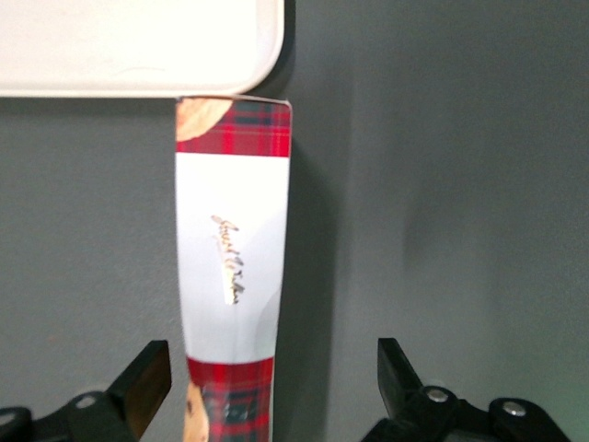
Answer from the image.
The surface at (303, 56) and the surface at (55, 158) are 152 mm apart.
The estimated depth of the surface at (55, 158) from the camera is 204 mm.
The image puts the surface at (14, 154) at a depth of 204 mm.
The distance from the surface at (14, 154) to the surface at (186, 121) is 150 mm.
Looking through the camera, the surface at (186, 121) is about 121 mm away.
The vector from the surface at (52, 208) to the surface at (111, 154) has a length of 49 mm.
